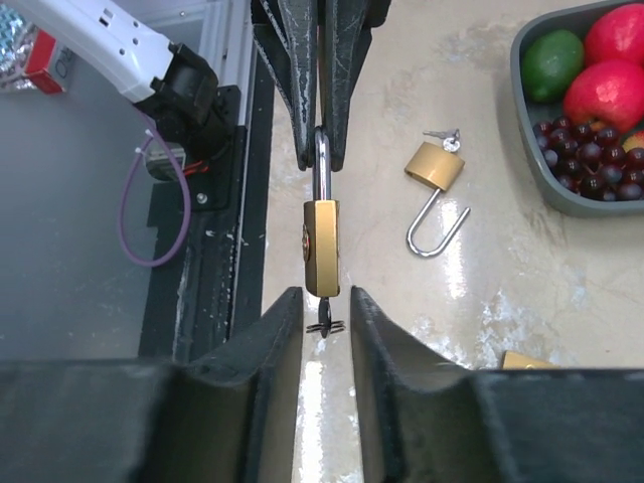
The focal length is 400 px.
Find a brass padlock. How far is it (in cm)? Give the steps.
Position in the image: (320, 244)
Edge pixels: (319, 128), (321, 297)
Apparent size = sqrt((321 - 319)^2 + (297 - 128)^2) = 169 px
True size: about 5.8 cm
Depth = focal length * true size / apparent size = 400 * 5.8 / 169 = 13.7 cm
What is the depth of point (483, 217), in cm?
45.1
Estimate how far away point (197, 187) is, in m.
0.529
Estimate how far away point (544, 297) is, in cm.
41.0
